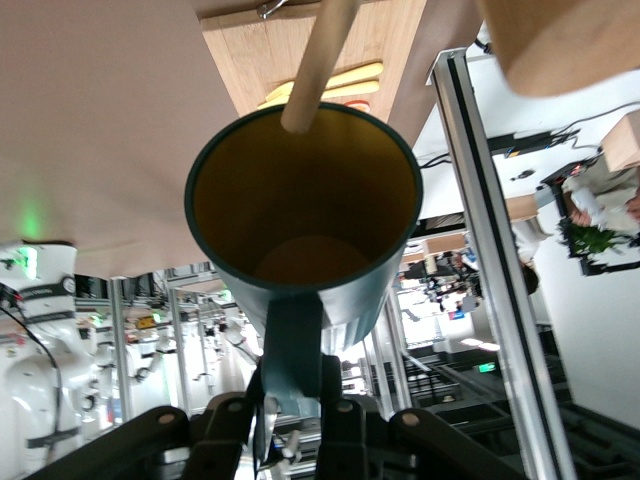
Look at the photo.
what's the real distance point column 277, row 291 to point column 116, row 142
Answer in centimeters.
60.1 centimeters
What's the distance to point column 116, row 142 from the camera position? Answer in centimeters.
60.0 centimeters
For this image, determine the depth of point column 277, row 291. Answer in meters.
0.114 meters
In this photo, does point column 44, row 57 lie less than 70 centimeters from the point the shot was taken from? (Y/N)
Y
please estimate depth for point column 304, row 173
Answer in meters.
0.180 meters
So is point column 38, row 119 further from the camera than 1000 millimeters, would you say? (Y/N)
N
